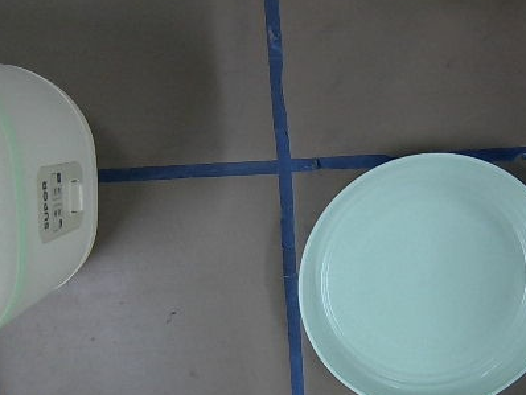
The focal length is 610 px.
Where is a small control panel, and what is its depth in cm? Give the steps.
Pixel: (60, 204)
Edges: (60, 164), (63, 234)
Size in the image = √((63 − 60)² + (234 − 164)²) = 70 px
True size ≈ 4.2 cm
Depth = focal length × true size ÷ size in the image = 610 × 4.2 ÷ 70 = 36.6 cm
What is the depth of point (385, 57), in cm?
44.8
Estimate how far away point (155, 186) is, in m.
0.463
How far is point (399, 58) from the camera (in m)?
0.448
